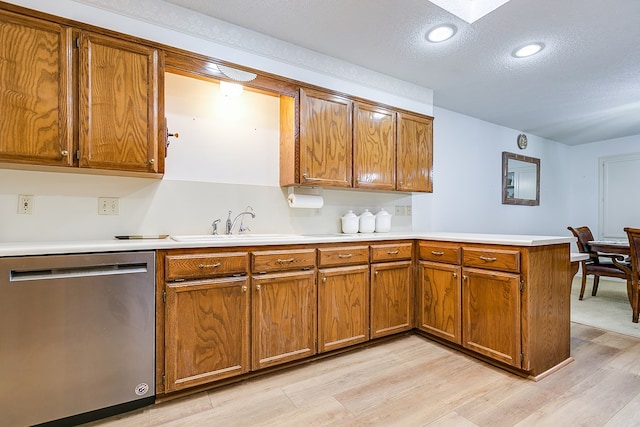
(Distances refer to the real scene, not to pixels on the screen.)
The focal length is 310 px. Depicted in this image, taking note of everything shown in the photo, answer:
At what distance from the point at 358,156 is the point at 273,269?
1.32 m

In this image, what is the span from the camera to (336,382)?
2.04 m

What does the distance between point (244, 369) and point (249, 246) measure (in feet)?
2.56

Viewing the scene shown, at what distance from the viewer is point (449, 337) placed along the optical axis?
2.52m

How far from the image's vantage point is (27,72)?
165 centimetres

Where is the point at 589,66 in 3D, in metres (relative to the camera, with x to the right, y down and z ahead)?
(2.44, -1.33, 2.85)

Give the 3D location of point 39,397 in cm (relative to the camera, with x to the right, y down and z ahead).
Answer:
(-134, 88, 150)

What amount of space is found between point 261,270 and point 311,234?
85 centimetres

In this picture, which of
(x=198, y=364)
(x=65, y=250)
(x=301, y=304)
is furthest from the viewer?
(x=301, y=304)

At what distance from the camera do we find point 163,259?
69.9 inches

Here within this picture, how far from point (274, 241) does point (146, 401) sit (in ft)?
3.74

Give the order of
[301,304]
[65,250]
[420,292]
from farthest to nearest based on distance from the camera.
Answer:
[420,292], [301,304], [65,250]

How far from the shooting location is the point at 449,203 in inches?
157

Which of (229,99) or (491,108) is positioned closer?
(229,99)

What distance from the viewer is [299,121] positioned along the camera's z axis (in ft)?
8.32

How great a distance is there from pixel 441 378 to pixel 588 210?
17.7 feet

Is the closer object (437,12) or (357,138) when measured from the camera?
(437,12)

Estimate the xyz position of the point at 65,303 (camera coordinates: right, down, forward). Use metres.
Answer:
(-1.25, 0.44, 1.54)

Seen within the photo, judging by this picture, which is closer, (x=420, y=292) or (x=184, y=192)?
(x=184, y=192)

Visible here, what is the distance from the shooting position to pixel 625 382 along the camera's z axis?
2.03m

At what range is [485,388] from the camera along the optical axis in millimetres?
1974

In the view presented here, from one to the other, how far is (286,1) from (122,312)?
212cm

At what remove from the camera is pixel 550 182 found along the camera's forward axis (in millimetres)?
5406
